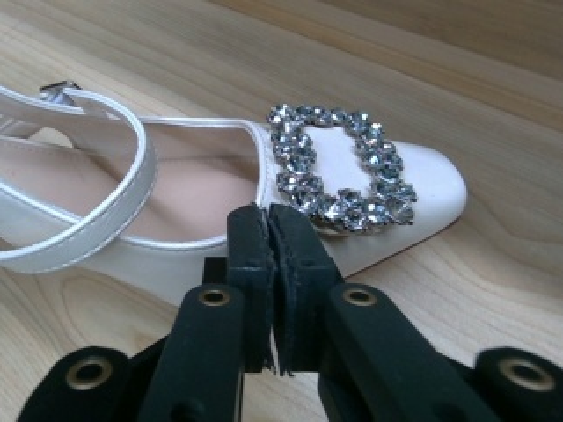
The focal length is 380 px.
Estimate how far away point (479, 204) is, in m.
0.163
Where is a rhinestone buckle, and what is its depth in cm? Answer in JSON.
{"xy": [345, 213], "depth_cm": 10.1}
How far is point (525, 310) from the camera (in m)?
0.141
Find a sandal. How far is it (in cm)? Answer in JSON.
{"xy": [0, 190], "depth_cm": 8.0}
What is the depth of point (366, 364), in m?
0.055
